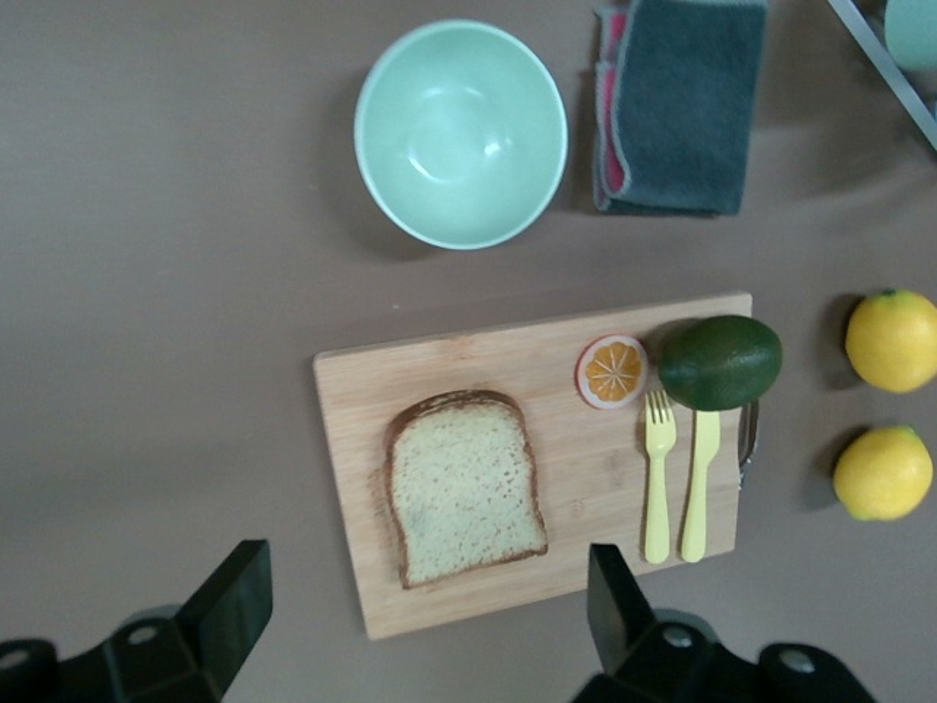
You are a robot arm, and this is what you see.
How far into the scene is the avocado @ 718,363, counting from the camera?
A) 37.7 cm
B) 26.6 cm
A
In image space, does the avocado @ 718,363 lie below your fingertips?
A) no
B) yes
A
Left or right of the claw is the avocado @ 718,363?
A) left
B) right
B
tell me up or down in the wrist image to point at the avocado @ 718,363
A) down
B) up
B
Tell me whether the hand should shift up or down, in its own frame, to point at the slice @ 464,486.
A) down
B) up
A
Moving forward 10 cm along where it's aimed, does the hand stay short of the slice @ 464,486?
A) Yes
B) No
A
